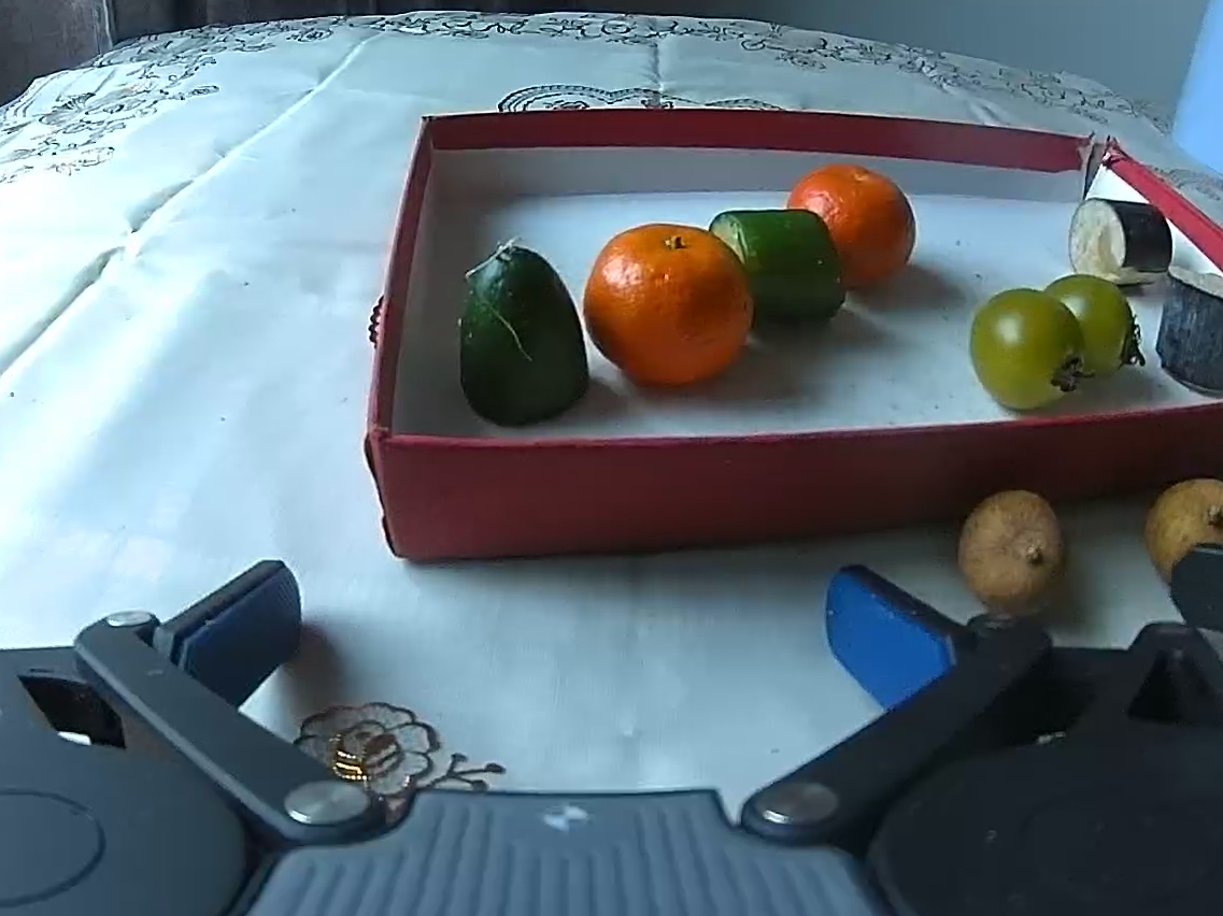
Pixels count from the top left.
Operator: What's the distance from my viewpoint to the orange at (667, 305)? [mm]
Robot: Estimated at 190 millimetres.
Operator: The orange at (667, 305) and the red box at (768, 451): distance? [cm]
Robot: I'd say 5.4 centimetres.
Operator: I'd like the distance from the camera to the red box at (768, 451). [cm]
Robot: Maybe 14.9 centimetres.
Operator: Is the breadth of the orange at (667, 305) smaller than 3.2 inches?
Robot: yes
